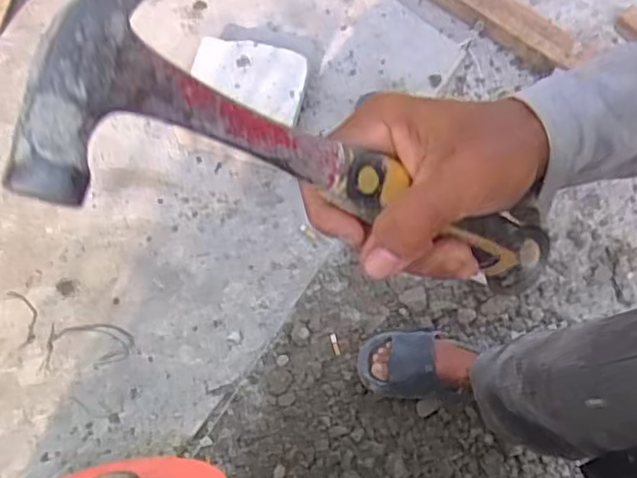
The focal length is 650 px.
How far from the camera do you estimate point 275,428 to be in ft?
3.744

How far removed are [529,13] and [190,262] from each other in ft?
2.839

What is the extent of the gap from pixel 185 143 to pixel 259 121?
1.052 metres

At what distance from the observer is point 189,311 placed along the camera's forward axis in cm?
117.1

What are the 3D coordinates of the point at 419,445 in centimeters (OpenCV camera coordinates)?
(17.9, 36.7, 113.6)

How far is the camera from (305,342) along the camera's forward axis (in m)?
1.184

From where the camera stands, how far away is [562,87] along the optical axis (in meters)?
0.335

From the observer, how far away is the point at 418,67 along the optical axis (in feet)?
4.446

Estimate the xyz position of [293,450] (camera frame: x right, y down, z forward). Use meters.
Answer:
(-0.045, 0.376, 1.131)

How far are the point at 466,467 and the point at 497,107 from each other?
3.110 feet

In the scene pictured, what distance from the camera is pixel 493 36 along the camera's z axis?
1.382 metres

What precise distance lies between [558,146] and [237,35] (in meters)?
1.144

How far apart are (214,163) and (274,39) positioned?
29.0 cm

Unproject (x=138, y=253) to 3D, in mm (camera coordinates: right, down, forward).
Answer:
(-331, 30, 1202)

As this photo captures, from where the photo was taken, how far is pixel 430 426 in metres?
1.148

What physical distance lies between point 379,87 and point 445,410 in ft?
2.127

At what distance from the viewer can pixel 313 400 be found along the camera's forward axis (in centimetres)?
115.6

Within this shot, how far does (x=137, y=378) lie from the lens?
3.721 ft
